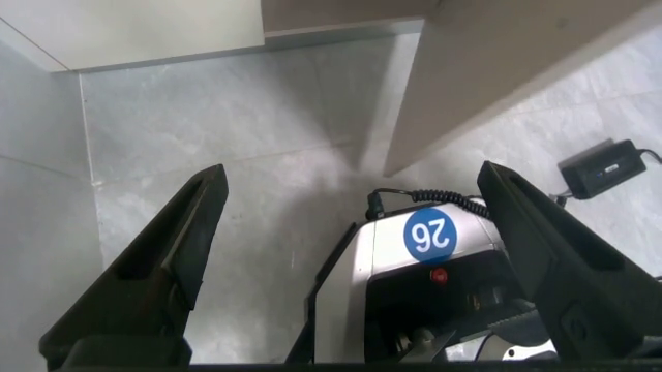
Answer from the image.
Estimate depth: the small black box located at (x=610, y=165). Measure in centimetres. 89.7 centimetres.
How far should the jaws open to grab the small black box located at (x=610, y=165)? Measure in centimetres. 10.1 centimetres.
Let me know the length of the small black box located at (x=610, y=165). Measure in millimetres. 214 millimetres.
